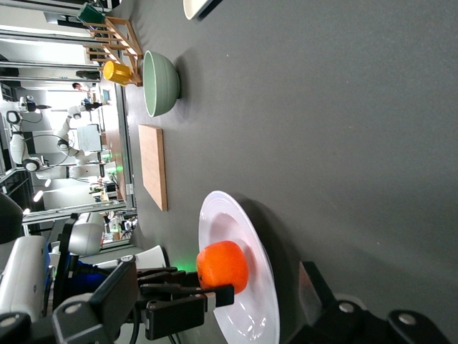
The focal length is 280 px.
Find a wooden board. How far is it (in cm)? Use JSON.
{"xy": [152, 141], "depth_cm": 82.8}
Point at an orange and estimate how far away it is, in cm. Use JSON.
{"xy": [222, 261], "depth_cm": 33.3}
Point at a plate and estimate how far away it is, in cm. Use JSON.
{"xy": [250, 320], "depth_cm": 34.9}
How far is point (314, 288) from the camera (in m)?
0.120
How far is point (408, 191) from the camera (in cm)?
17.4
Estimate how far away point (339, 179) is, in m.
0.223
